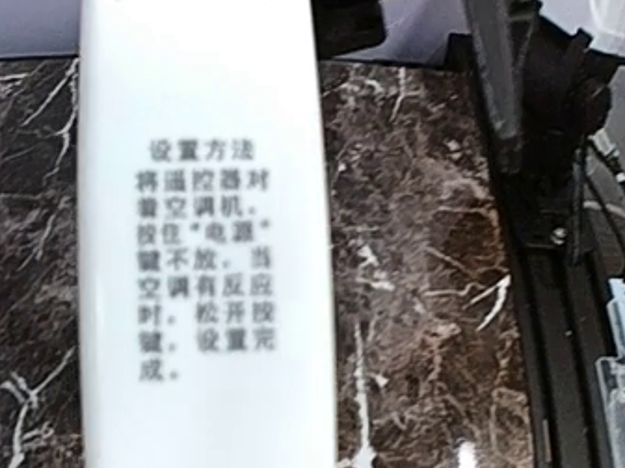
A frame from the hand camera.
Is the point at [62, 143] or the point at [518, 333] the nearer one? Return JSON. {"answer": "point at [518, 333]"}
What's the depth to the point at [607, 73] (inches)? Return JSON. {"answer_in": 17.0}
Estimate the distance from the camera to the point at [391, 234]. I need it in inches. Return JSON. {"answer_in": 19.4}
Of the point at [58, 426] and the point at [196, 160], which is a longer way from the camera? Return JSON. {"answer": "point at [58, 426]"}
Please tell me the depth of the point at [28, 142] as seen from the camera. I need it in inches. Return JSON. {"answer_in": 21.5}
Tell me how far it is between the point at [58, 426] and the point at [196, 160]. I need it in inches. Return JSON. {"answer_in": 14.1}
